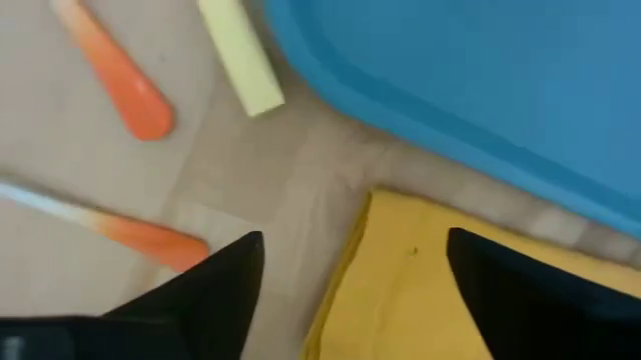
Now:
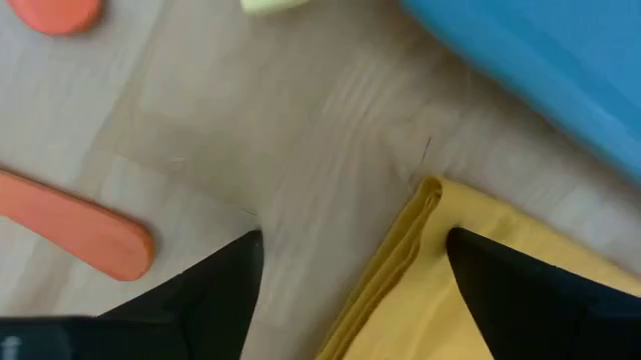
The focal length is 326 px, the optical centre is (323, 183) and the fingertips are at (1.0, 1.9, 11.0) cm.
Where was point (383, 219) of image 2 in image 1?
[347, 218]
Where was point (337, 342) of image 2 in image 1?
[325, 304]
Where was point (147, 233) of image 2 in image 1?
[200, 243]
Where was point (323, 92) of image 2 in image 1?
[297, 151]
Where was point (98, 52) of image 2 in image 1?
[171, 145]
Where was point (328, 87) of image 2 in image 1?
[299, 148]
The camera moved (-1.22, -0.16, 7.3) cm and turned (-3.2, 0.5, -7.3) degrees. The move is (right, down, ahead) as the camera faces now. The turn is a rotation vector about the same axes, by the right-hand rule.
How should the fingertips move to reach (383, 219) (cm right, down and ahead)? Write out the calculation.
In image 1: (347, 218)
Lens distortion: small
Without the rotation = (347, 218) rotated by (3.2, -0.5, 7.3) degrees = (341, 202)
Shift in x = 341 − 383 = -42 px
Pixels from centre = 341 − 323 = 18 px
Depth = (focal length × move right − pixels from centre × move ahead) / shift = (326 × (-1.22) − 18 × 7.3) / (-42) = (-397.72 − 131.4) / (-42) = -529.12 / (-42) = 12.6 cm
Right of the camera = (x − centre x) × depth / focal length = (383 − 323) × 12.6 / 326 = 2.3 cm
Down from the camera = (y − centre y) × depth / focal length = (219 − 183) × 12.6 / 326 = 1.4 cm
From the fingertips = (right, down, depth) − fingertips = (2.3, 1.4, 12.6) − (1.0, 1.9, 11.0) = (1.3, -0.5, 1.6) cm
If I closed now, would that point be between the fingertips? no
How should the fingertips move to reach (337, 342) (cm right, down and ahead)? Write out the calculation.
In image 1: (325, 304)
Lens distortion: small
Without the rotation = (325, 304) rotated by (3.2, -0.5, 7.3) degrees = (308, 283)
Shift in y = 283 − 342 = -59 px
Pixels from centre = 283 − 183 = 100 px
Depth = (focal length × move down − pixels from centre × move ahead) / shift = (326 × (-0.16) − 100 × 7.3) / (-59) = (-52.16 − 730) / (-59) = -782.16 / (-59) = 13.3 cm
Right of the camera = (x − centre x) × depth / focal length = (337 − 323) × 13.3 / 326 = 0.6 cm
Down from the camera = (y − centre y) × depth / focal length = (342 − 183) × 13.3 / 326 = 6.5 cm
From the fingertips = (right, down, depth) − fingertips = (0.6, 6.5, 13.3) − (1.0, 1.9, 11.0) = (-0.4, 4.6, 2.3) cm
If I closed now, would that point be between the fingertips? no
